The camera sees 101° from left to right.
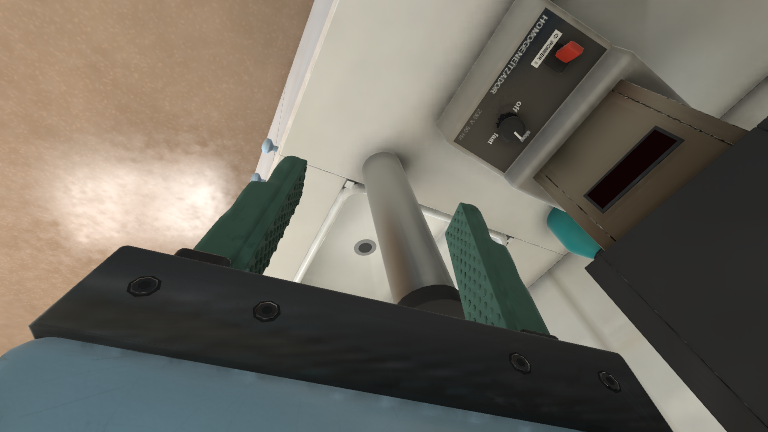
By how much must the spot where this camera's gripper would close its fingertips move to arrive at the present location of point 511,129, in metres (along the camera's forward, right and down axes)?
(0.199, 0.142, -0.087)

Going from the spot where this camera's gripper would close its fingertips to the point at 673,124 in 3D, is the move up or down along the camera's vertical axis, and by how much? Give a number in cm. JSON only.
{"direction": "up", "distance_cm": 6.7}

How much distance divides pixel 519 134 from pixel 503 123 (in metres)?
0.022

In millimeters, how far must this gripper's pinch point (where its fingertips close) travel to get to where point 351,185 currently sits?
327

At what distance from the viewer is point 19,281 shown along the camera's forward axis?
1.653m

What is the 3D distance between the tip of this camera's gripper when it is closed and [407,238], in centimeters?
16.8

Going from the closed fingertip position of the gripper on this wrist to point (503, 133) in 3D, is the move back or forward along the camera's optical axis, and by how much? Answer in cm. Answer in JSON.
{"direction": "forward", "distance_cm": 20.2}

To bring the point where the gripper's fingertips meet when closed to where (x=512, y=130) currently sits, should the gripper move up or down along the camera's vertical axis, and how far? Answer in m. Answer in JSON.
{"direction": "up", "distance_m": 0.086}

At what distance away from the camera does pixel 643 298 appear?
234 mm

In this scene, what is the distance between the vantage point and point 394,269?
301 mm

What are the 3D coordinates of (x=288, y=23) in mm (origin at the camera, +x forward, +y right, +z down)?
(1158, -348, -701)

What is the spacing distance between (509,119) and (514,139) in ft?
0.076

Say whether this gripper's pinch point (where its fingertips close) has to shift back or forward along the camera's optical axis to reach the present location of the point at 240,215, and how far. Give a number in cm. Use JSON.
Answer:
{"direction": "back", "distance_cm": 5.6}

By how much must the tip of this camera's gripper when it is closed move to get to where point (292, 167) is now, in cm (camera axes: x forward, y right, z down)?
(-2.2, -3.6, -1.2)

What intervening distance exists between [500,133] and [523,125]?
0.080 feet

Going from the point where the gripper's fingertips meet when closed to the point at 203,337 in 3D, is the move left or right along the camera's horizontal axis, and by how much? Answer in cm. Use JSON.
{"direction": "left", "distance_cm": 2.7}

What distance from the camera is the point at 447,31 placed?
0.368m

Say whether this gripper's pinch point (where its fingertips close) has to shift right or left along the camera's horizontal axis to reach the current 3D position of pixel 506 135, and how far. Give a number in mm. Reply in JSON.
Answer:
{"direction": "right", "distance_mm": 138}

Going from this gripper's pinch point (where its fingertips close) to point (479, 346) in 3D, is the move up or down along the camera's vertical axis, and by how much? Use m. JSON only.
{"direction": "down", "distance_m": 0.035}

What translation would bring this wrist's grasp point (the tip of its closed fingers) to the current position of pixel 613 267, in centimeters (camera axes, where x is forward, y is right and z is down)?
(10.4, 18.7, 5.0)
